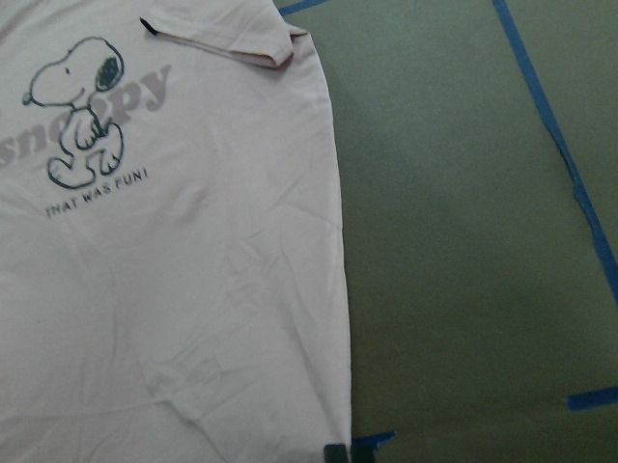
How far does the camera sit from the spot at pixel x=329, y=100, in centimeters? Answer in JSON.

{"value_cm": 39.7}

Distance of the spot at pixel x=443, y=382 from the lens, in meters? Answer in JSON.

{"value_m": 0.320}

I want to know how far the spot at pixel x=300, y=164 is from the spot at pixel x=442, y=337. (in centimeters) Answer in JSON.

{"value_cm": 18.0}

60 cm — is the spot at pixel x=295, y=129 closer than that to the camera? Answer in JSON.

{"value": true}

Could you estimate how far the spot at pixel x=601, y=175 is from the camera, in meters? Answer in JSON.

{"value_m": 0.336}

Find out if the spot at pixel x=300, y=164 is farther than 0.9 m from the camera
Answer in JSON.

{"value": false}

